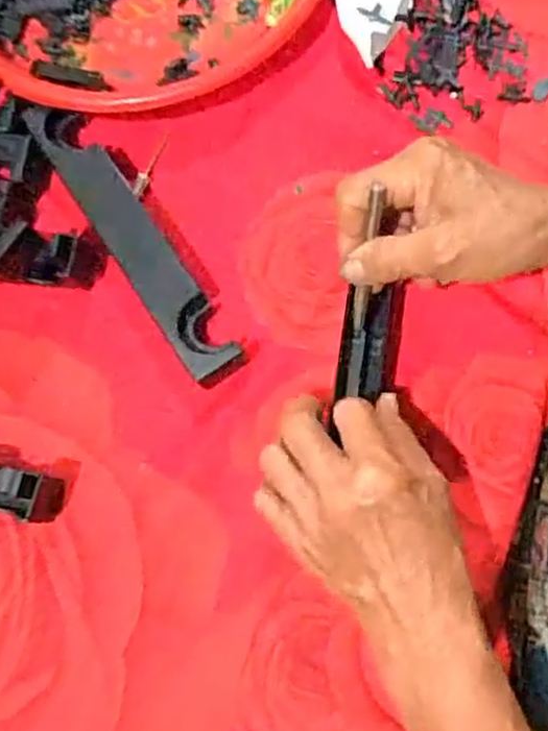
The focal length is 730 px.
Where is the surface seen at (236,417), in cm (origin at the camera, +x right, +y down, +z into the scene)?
(-1.8, 2.7, 41.1)

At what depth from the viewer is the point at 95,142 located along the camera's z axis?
44.9 cm

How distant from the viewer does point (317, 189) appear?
1.405 feet

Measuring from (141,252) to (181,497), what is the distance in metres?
0.135

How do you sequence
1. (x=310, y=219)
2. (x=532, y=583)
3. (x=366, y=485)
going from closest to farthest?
(x=366, y=485)
(x=532, y=583)
(x=310, y=219)

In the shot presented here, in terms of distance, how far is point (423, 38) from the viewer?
1.436 ft

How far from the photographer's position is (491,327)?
15.34 inches

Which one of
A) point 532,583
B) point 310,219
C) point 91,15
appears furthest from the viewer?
point 91,15

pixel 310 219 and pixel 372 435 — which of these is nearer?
pixel 372 435

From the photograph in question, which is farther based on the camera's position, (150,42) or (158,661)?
(150,42)

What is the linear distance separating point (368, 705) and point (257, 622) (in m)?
0.069

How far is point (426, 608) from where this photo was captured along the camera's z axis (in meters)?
0.318

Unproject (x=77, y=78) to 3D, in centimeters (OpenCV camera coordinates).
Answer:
(-11.7, -17.7, 46.1)

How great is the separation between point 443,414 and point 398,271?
9.4cm

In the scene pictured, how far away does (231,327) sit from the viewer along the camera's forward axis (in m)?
0.420

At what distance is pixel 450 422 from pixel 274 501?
0.351 ft

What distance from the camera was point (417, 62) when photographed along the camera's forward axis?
43.5 cm

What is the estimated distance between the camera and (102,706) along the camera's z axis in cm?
38.6

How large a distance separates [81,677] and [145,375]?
0.152m

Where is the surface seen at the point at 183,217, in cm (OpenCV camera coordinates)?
(-5.0, -8.7, 43.3)

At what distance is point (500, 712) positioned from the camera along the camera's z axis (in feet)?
1.031

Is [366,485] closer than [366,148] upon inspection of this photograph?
Yes

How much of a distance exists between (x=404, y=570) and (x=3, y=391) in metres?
0.247
